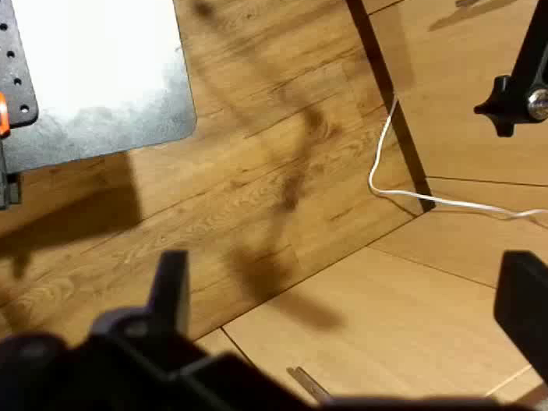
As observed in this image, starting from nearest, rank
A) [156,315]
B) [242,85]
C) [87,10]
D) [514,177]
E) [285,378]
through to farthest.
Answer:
[156,315]
[87,10]
[285,378]
[514,177]
[242,85]

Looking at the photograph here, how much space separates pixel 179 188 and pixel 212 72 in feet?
0.996

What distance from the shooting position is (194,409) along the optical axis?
8.9 centimetres

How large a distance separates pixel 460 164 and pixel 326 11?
53.1 centimetres

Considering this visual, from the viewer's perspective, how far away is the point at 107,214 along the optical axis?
1361 mm

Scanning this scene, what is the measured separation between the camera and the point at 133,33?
1.934 ft

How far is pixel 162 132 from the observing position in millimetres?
607

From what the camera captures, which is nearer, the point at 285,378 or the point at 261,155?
the point at 285,378

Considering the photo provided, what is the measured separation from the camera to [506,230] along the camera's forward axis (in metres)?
1.291

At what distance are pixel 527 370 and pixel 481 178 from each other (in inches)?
24.99

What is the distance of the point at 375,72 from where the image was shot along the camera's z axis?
1.599m

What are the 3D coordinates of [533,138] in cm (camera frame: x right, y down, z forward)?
(50.2, -13.0, 115.2)

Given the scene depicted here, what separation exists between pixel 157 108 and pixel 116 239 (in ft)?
2.740

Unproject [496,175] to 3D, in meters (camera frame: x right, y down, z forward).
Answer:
(0.489, -0.065, 1.302)

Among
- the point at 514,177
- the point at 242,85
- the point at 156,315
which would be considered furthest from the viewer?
the point at 242,85

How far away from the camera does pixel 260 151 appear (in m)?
1.506

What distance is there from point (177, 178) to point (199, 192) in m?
0.068

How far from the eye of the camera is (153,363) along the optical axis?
10.2cm

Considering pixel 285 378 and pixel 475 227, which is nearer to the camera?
pixel 285 378

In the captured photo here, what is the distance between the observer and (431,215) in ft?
5.277

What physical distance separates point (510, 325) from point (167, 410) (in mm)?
102

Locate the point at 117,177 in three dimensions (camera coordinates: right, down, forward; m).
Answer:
(-0.380, -0.068, 1.360)
